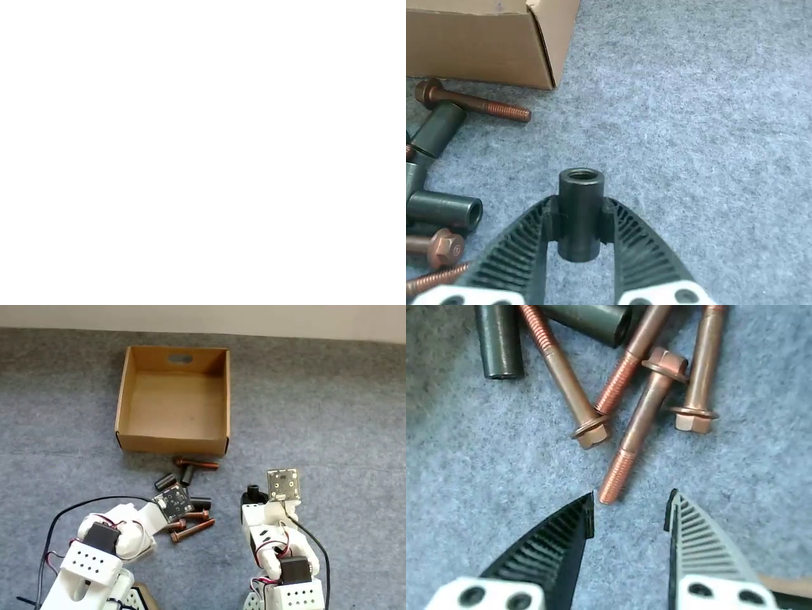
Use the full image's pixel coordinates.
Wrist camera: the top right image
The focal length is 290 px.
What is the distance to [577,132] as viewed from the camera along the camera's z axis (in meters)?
0.179

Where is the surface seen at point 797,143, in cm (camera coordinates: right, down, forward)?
(11.6, -0.2, 17.4)

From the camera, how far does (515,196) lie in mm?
163

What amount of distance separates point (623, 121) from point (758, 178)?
0.084 metres

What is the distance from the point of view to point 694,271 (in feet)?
0.481

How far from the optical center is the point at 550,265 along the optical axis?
14.8cm

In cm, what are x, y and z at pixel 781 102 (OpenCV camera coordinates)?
(11.4, -2.8, 18.6)

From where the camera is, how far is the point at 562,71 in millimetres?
195

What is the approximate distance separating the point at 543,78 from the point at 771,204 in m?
0.150

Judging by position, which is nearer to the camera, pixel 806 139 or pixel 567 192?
pixel 567 192

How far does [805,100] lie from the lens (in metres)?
0.186

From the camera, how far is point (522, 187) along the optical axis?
165mm

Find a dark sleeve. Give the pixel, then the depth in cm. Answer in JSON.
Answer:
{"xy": [579, 212], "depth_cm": 11.1}

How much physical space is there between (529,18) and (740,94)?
0.136 meters

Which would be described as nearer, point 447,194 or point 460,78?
point 447,194

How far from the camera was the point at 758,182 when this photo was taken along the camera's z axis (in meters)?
0.165

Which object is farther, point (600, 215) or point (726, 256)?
point (726, 256)

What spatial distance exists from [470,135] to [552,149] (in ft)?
0.171
